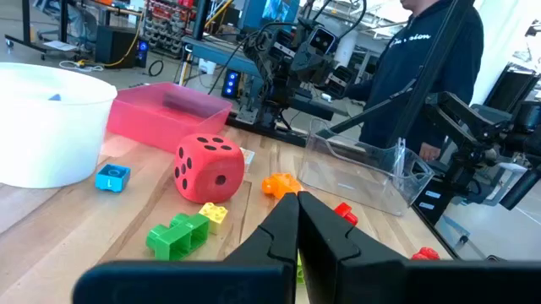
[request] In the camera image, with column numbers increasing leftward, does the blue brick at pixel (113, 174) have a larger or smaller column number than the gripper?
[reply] larger
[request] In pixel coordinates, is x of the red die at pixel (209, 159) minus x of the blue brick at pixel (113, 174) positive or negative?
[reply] positive
